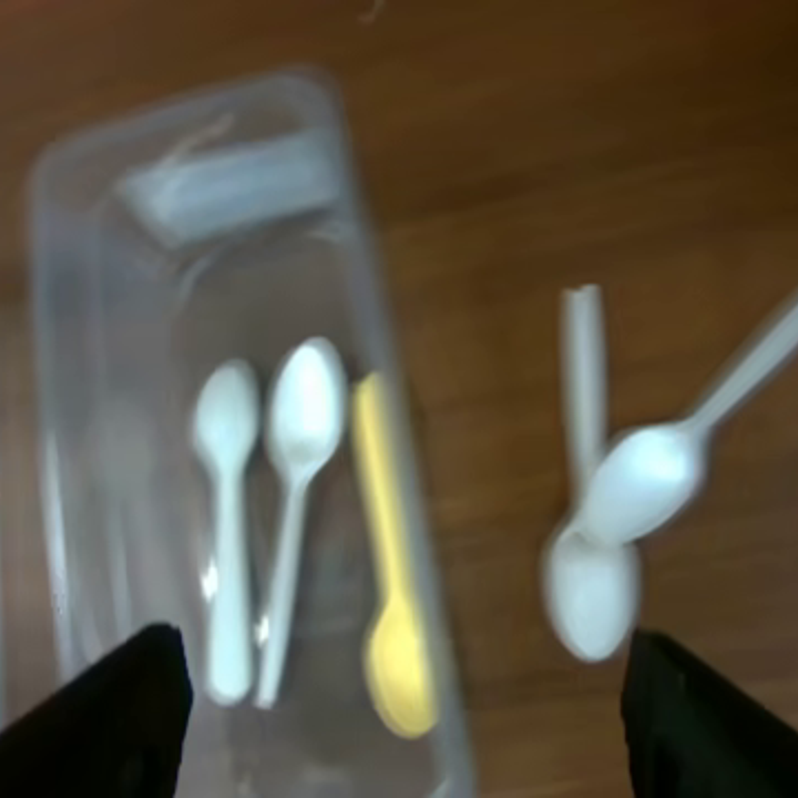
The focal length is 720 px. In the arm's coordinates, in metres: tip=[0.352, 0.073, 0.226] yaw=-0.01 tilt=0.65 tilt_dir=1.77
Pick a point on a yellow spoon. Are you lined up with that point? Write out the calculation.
Yellow spoon: pixel (391, 553)
Where the gripper would land if lowered straight down: (487, 581)
Offset right in the picture ≈ -0.042 m
Offset up in the picture ≈ 0.013 m
Picture right, in the arm's axes = (cos(yaw), sin(yaw)) = (cos(-0.01), sin(-0.01)) = (1.000, -0.010)
Picture up, in the arm's axes = (-sin(yaw), cos(yaw)) = (0.010, 1.000)
Move = offset right * picture right + offset up * picture up = -0.042 * (1.000, -0.010) + 0.013 * (0.010, 1.000) = (-0.042, 0.013) m
Goal = tip + move = (0.352, 0.073) + (-0.042, 0.013) = (0.310, 0.086) m
Length of the move = sqrt((-0.042)^2 + 0.013^2) = 0.044 m
Lined up (within 0.02 m)? 0.044 >= 0.02, so no
